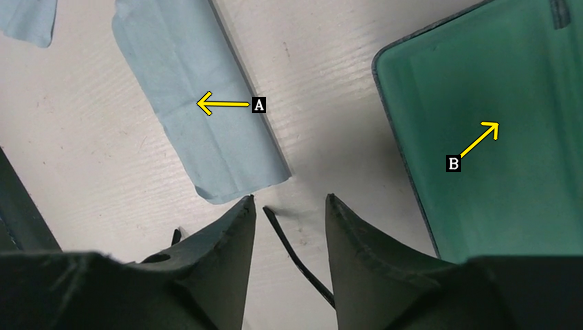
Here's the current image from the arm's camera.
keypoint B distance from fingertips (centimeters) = 10.5
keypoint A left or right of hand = left
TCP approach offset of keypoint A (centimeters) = 6.5
